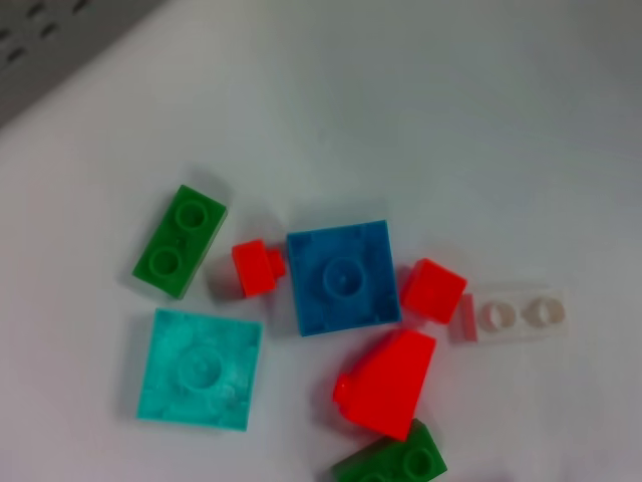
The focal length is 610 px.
Input: Does the surface at [288, 117] sit beyond the 30cm mark from the camera?
Output: nope
Input: Where along the depth axis is the surface at [545, 298], counting from the camera?
Output: about 19.4cm
Input: Guess how far the surface at [449, 371] is from the lens.
Output: about 19.7cm
